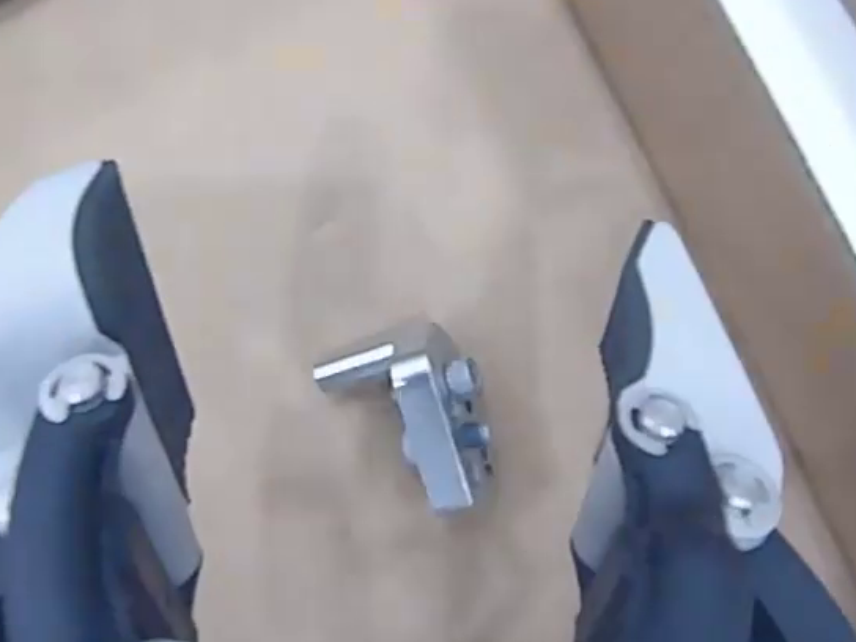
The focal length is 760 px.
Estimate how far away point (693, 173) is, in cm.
16.7
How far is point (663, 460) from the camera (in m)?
0.086
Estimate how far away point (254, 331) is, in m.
0.196
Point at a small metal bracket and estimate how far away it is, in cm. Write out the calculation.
Position in the image: (424, 409)
Edge pixels: (371, 348), (491, 477)
Apparent size = sqrt((491 - 371)^2 + (477 - 348)^2) = 176 px
Physical size ≈ 4.2 cm
Depth = focal length * physical size / apparent size = 760 * 4.2 / 176 = 18.1 cm
